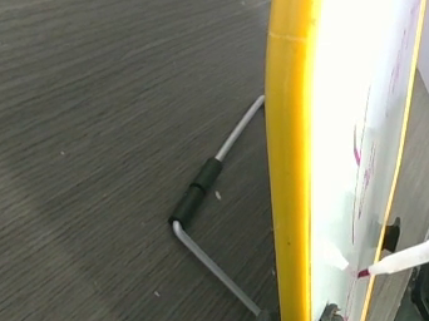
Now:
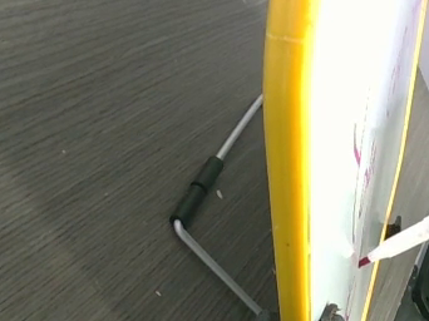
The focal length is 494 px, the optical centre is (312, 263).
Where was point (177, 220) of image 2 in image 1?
[176, 221]
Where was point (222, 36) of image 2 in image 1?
[221, 39]
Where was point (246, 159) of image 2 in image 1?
[245, 161]
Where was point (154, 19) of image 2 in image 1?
[153, 21]
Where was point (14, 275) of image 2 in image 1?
[13, 275]
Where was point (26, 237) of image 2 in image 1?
[25, 238]
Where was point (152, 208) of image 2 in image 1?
[151, 209]
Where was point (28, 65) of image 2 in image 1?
[27, 68]
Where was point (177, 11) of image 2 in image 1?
[176, 14]
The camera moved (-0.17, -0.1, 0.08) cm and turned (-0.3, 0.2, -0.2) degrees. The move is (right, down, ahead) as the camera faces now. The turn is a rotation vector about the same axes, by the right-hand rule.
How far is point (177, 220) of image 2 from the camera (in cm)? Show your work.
Same point in image 1: (176, 221)
Lens distortion: small
With the camera's turn undone = (176, 221) rotated by (0.3, -0.2, 0.2) degrees = (174, 218)
Shift in x = 174 - 177 = -3 px, too small to triangulate
Depth by eye ≈ 26.3 cm
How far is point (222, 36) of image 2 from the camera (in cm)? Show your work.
Same point in image 1: (221, 39)
Lens distortion: small
With the camera's turn undone = (221, 39) rotated by (0.3, -0.2, 0.2) degrees = (220, 35)
Shift in x = 220 - 222 = -2 px, too small to triangulate
Depth by eye ≈ 33.7 cm
